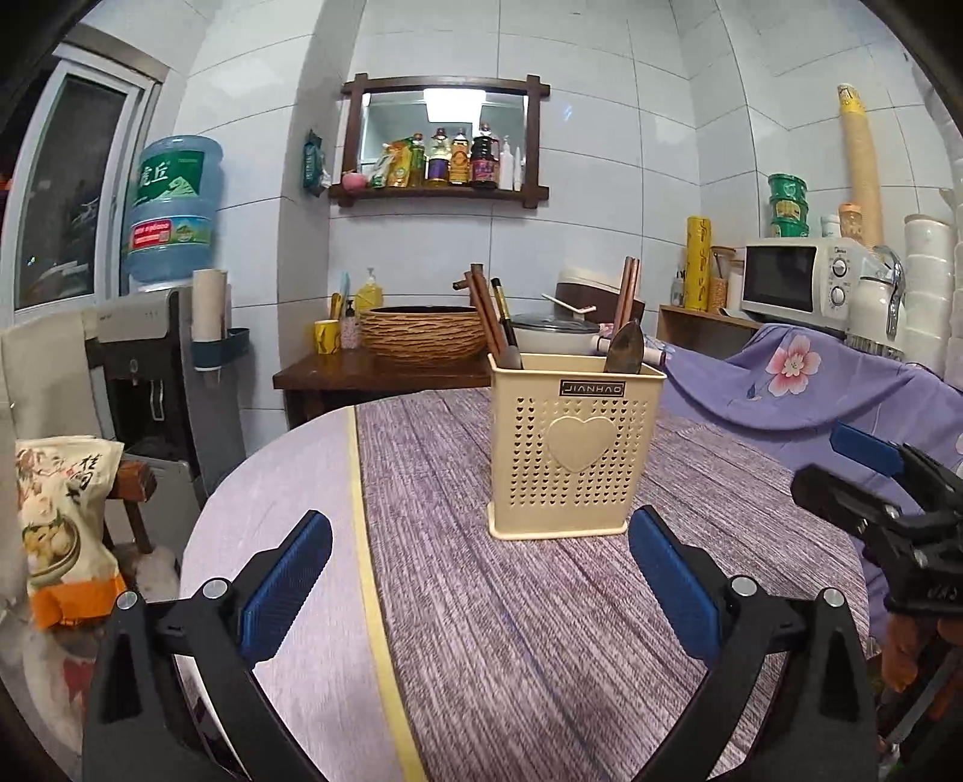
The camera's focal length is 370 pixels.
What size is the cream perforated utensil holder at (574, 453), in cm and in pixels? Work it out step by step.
Real size ≈ 16.6 cm
Opposite edges: (575, 536), (577, 356)
Size in the image = √((577 − 575)² + (536 − 356)²) = 180 px
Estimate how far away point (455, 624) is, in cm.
22.0
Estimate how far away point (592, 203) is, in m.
1.196
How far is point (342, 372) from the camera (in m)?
0.891
